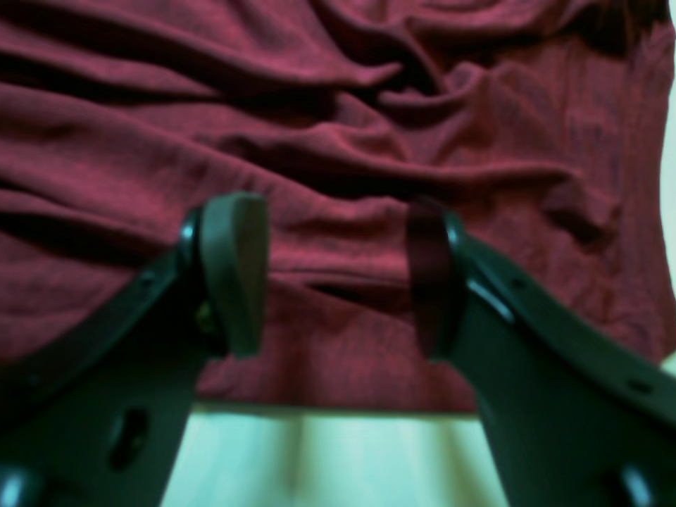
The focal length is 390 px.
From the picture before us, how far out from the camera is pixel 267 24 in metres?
0.171

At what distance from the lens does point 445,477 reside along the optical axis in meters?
0.139

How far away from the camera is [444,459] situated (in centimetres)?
14.1

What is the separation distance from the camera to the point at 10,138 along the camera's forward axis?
13.7 cm

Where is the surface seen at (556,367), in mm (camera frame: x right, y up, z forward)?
(33, -17, 58)

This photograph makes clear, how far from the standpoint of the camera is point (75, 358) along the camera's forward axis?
5.7cm

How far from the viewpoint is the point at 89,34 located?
15.5 centimetres

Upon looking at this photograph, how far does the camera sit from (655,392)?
0.050m

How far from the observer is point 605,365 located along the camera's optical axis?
55mm

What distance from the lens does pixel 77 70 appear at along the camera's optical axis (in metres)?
0.149
